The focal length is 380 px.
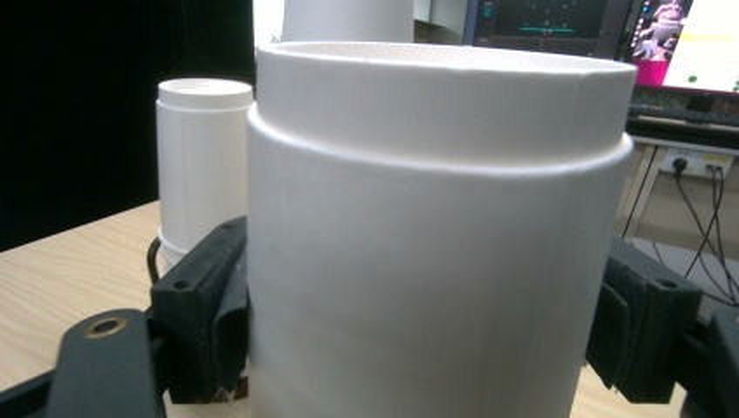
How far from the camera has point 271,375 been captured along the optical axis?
64mm

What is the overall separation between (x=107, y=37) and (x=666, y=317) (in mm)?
1627

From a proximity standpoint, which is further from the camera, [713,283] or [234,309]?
[713,283]

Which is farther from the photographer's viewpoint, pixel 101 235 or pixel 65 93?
pixel 65 93

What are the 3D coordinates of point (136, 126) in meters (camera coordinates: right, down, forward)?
(-0.865, -0.308, 1.404)

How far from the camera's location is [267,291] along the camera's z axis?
0.197 ft

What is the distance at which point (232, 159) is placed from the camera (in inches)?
9.96

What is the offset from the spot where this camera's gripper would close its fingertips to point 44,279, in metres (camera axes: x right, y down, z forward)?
(-0.409, 0.081, 0.352)

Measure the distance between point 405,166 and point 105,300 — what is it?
51.0 cm

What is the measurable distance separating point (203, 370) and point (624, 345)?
76 mm

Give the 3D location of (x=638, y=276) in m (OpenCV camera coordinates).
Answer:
(0.049, 0.012, 0.069)

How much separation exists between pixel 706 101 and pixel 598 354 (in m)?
1.947

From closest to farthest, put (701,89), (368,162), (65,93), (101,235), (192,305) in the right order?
(368,162) → (192,305) → (101,235) → (65,93) → (701,89)

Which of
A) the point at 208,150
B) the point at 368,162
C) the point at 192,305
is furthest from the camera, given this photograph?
the point at 208,150

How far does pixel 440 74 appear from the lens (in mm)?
40

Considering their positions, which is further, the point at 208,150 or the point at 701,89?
the point at 701,89

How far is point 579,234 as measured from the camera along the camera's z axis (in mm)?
49

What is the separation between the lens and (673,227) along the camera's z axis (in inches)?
52.78

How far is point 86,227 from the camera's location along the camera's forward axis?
589 millimetres

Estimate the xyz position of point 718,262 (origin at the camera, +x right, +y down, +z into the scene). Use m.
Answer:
(1.208, 0.184, 1.299)

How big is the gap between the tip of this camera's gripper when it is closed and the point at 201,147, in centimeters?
18.0

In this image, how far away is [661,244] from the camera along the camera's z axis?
137.5 cm

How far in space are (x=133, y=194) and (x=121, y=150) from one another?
17.1 centimetres

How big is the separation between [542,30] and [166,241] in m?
1.862

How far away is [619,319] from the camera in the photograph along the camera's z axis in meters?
0.070

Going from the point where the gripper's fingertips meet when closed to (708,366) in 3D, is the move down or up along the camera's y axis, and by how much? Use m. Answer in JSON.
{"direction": "down", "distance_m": 0.019}

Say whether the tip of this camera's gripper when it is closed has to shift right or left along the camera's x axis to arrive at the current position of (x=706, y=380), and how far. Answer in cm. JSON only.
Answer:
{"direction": "right", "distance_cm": 4.7}
